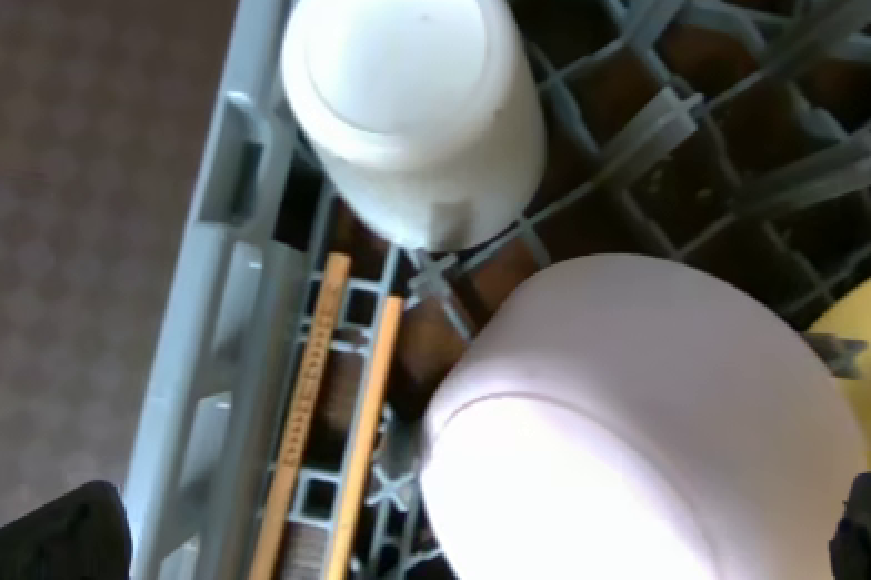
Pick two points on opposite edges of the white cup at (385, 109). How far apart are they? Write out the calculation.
Real span ≈ 5.5 cm
Edge pixels: (310, 140), (525, 54)
Span in pixels = √((525 − 310)² + (140 − 54)²) = 232 px
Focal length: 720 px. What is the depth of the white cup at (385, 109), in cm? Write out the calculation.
Depth = focal length × real span ÷ span in pixels = 720 × 5.5 ÷ 232 = 17.1 cm
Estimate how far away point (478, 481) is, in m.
0.181
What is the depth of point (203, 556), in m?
0.202
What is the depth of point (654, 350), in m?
0.158
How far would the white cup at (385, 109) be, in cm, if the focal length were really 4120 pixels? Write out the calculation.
Depth = focal length × real span ÷ span in pixels = 4120 × 5.5 ÷ 232 = 97.7 cm
